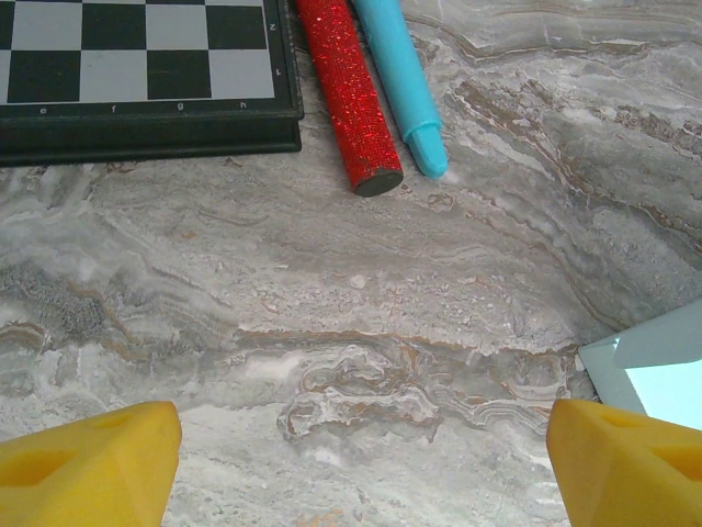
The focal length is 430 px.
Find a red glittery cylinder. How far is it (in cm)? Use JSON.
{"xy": [374, 169], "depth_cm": 29.4}
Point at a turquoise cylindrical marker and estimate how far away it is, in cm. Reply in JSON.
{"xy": [391, 44], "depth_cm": 33.5}
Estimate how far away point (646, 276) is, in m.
0.35
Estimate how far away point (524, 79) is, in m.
0.39
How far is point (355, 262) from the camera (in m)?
0.31
